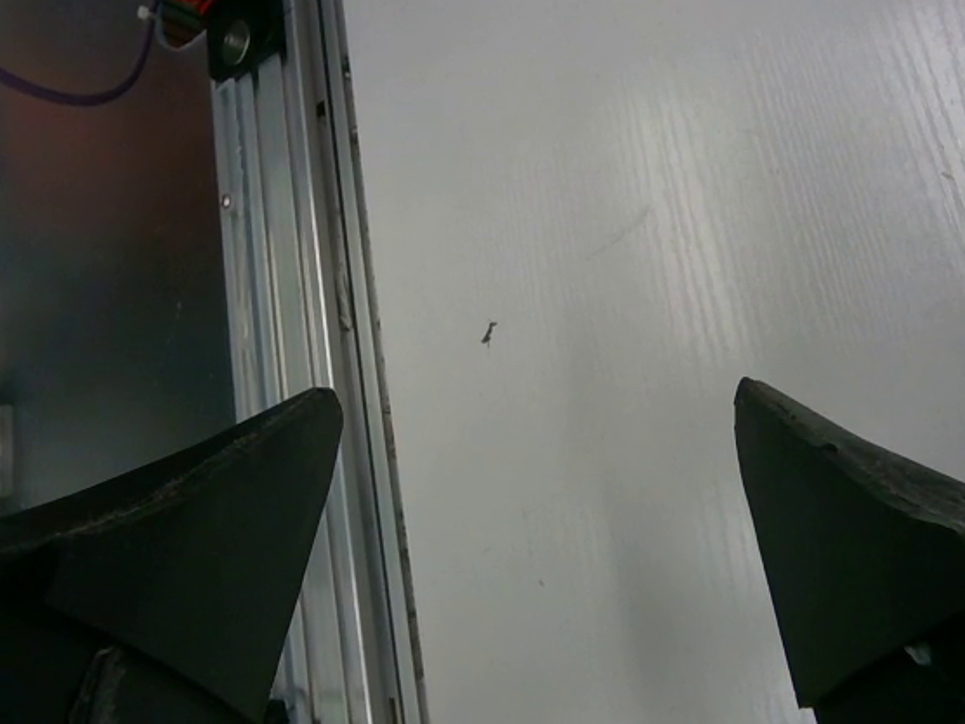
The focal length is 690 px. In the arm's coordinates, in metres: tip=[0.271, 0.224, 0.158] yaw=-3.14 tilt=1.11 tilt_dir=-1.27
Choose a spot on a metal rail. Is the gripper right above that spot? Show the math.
Metal rail: at (315, 327)
Going straight down, the gripper lands at: (724, 408)
Gap right in the image ≈ -0.240 m
Gap up in the image ≈ 0.050 m
Image right, in the arm's axes = (cos(yaw), sin(yaw)) = (cos(-3.14), sin(-3.14)) = (-1.000, -0.002)
Image up, in the arm's axes = (-sin(yaw), cos(yaw)) = (0.002, -1.000)
Move = gap right × image right + gap up × image up = -0.240 × (-1.000, -0.002) + 0.050 × (0.002, -1.000) = (0.240, -0.050) m
New position = tip + move = (0.271, 0.224) + (0.240, -0.050) = (0.511, 0.174) m
Length of the move = √(0.240² + (-0.050)²) = 0.245 m
Lined up (within 0.02 m)? 0.245 ≥ 0.02, so no
